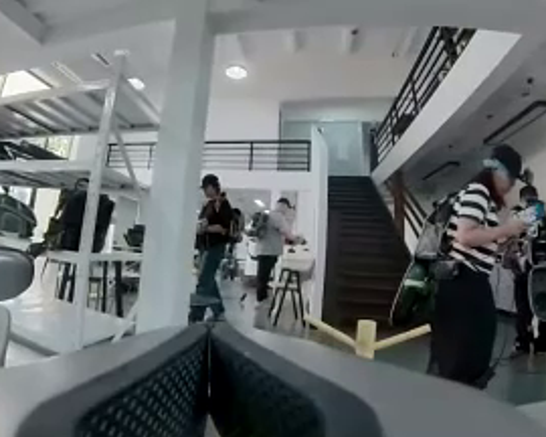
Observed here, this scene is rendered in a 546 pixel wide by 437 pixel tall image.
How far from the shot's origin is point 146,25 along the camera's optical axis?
179.2cm

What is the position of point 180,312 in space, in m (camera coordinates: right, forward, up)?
(-0.490, 1.607, -0.526)

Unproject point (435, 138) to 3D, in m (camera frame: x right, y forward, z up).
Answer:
(2.142, 3.774, 0.983)

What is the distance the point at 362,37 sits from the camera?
6.569 meters

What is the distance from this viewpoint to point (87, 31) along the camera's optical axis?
1.833m

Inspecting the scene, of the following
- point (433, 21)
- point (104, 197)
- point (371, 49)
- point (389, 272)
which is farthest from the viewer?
point (371, 49)

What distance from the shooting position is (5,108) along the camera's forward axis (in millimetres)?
1365

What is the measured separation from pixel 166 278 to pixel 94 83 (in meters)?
1.064

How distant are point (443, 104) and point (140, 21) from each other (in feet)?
10.652

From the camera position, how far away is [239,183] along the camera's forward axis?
7.381 meters

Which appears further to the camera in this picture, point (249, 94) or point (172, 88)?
point (249, 94)

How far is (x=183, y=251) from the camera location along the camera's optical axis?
1.587 metres

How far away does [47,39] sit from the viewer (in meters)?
1.893

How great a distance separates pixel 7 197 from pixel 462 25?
10.397ft

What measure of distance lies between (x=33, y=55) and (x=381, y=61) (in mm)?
7764

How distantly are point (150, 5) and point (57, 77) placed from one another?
4.561m

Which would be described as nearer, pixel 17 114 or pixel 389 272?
pixel 17 114

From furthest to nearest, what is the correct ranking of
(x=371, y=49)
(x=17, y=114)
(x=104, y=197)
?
(x=371, y=49)
(x=17, y=114)
(x=104, y=197)

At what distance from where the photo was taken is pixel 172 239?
1.535m

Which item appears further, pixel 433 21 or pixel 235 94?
pixel 235 94

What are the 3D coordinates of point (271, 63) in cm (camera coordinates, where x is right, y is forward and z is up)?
(7.2, 751.6, 408.4)

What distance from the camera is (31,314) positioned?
1.405 meters

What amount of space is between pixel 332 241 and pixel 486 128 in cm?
270.1
